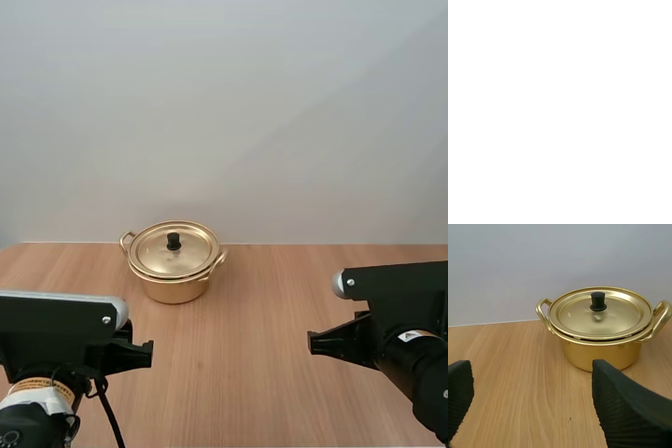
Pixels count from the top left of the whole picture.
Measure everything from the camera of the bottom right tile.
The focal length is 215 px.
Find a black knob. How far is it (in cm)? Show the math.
Pixel: (597, 301)
Opposite edges: (598, 291), (598, 311)
Size in the image = 311 − 291 = 20 px
Real size ≈ 3.1 cm
Depth = focal length × real size ÷ size in the image = 215 × 3.1 ÷ 20 = 33.3 cm
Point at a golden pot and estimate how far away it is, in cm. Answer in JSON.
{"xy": [600, 349], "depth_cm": 29.3}
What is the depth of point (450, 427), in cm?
9.3
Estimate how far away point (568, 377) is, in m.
0.33
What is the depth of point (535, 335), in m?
0.45
